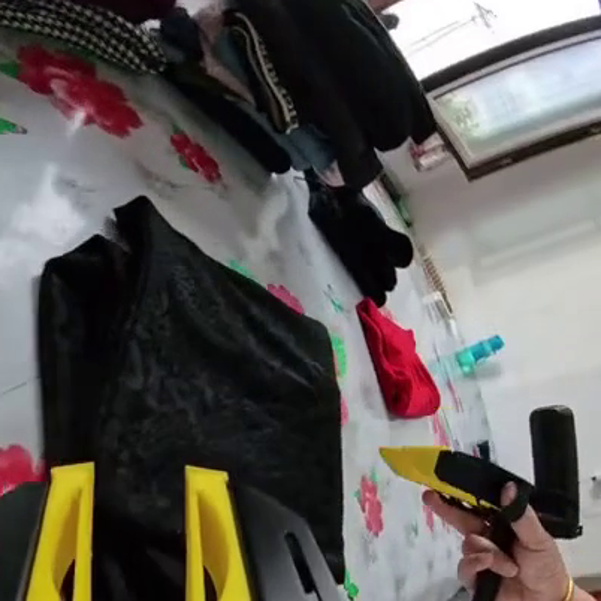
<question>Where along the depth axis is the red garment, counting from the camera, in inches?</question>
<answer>Roughly 28 inches from the viewpoint.</answer>
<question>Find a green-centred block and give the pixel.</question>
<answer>I don't see a green-centred block.</answer>
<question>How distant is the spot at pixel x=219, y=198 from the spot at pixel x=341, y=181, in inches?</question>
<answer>approx 10 inches</answer>
